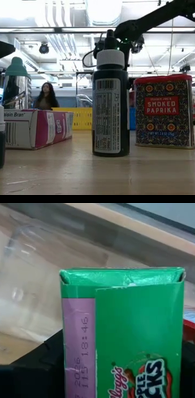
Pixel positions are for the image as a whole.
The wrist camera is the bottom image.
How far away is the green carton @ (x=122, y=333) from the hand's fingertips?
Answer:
Around 5.1 centimetres, I'd say.
